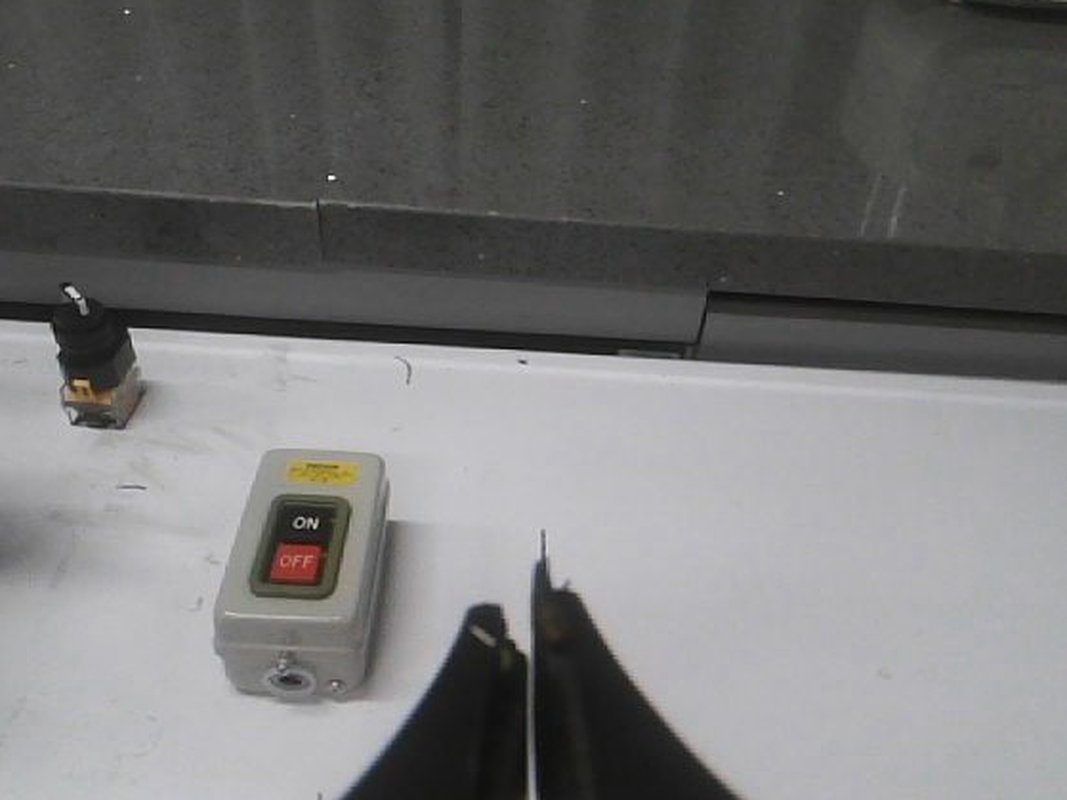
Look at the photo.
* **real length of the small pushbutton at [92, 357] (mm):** 69
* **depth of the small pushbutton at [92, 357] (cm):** 47.6
